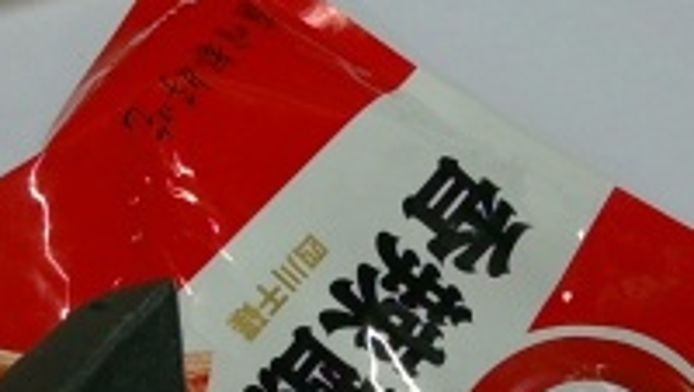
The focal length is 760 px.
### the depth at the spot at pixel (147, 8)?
Somewhere near 185 mm.

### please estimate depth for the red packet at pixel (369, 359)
The camera is 143 mm from the red packet at pixel (369, 359).

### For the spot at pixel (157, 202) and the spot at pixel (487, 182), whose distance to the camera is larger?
The spot at pixel (487, 182) is the farther one.

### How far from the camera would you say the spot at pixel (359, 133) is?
It's 168 mm away.

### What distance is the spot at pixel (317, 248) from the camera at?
Somewhere near 152 mm.

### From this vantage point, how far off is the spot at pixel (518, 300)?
Looks like 158 mm.

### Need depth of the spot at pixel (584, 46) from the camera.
217 mm.

